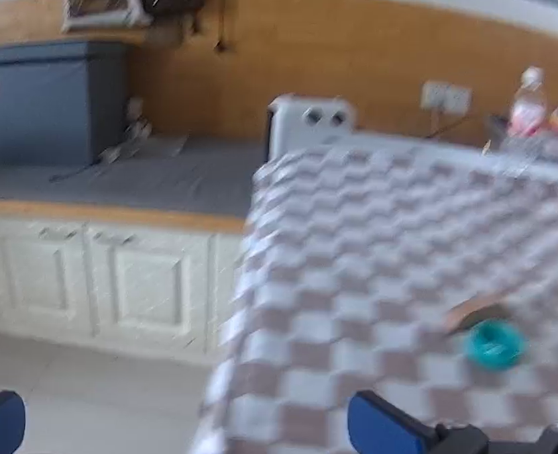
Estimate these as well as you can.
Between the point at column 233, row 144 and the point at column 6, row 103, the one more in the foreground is the point at column 6, row 103.
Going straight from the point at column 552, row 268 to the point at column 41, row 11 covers 1.7 meters.
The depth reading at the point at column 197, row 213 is 1.2 meters.
